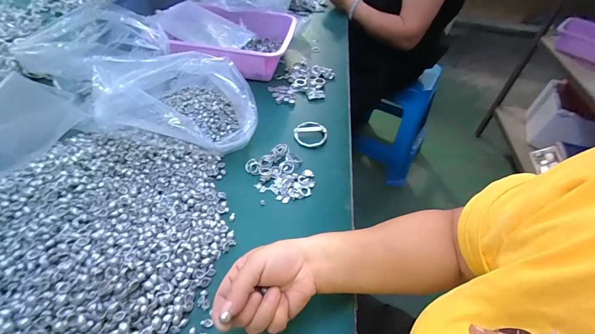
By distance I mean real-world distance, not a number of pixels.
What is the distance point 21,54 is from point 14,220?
298 millimetres

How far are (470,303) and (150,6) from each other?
3.093 ft

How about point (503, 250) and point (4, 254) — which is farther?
point (4, 254)

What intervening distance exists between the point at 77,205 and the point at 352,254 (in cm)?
34.6

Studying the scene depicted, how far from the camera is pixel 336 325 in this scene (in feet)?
1.124

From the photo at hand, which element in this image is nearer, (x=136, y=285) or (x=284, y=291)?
(x=284, y=291)

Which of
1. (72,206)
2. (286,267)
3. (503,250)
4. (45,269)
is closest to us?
(503,250)

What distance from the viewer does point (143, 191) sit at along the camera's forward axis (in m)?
0.442

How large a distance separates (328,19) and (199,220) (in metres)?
0.708

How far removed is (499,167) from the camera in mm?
1509

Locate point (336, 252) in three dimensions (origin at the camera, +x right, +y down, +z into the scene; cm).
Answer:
(4.1, 9.0, 32.2)

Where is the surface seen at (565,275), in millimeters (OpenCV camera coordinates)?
(155, 63, 177)

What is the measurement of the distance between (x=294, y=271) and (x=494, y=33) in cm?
213.1

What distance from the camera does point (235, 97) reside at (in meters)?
0.538

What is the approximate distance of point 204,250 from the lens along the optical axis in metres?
0.384

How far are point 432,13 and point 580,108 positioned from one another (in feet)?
2.432

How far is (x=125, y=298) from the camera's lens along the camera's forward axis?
0.334 meters

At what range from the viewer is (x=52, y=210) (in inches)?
14.99

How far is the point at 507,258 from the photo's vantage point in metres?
0.237

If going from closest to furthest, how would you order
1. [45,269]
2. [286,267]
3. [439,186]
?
[286,267] → [45,269] → [439,186]

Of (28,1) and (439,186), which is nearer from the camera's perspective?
(28,1)

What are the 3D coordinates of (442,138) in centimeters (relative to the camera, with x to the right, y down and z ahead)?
(73.8, -14.3, 155.4)

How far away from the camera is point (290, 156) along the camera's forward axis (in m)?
0.513
